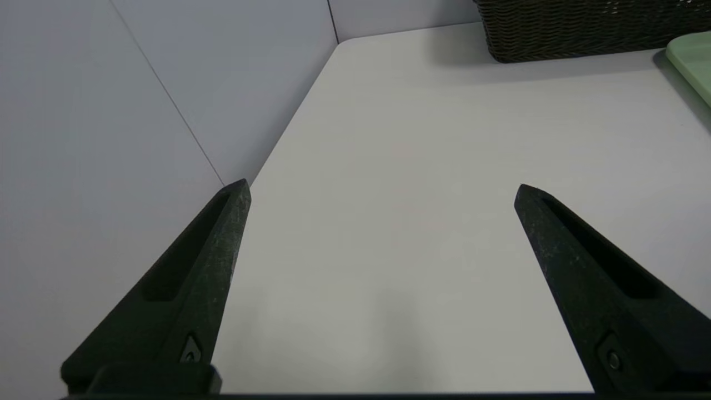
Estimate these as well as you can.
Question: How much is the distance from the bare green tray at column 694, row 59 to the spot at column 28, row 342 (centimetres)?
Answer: About 61.4 centimetres.

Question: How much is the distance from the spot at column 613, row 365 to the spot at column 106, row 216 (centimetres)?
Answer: About 29.5 centimetres.

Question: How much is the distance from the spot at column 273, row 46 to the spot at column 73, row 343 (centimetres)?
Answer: About 36.9 centimetres.

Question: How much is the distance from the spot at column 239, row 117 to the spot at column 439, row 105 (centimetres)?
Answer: About 22.8 centimetres.

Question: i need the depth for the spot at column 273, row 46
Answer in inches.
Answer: 17.6 inches or so.

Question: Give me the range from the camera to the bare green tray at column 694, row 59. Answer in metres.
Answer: Somewhere near 0.367 metres.

